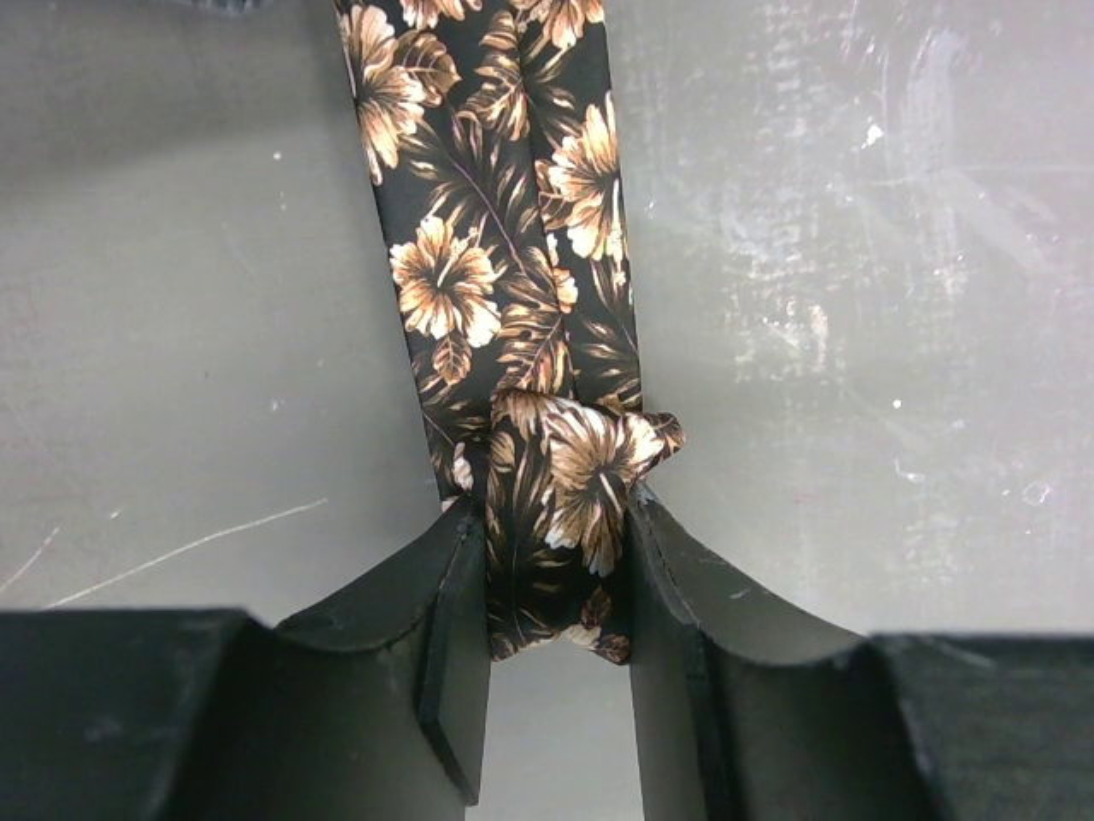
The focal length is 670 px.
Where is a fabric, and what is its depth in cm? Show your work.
Location: (481, 94)
Opposite edges: (407, 344), (631, 302)
Span in pixels = sqrt((631 - 407)^2 + (344 - 302)^2) = 228 px
Real span: about 4.7 cm
Depth = focal length * real span / span in pixels = 670 * 4.7 / 228 = 13.8 cm
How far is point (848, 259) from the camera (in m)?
0.135
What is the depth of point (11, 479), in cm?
16.5
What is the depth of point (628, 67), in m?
0.130
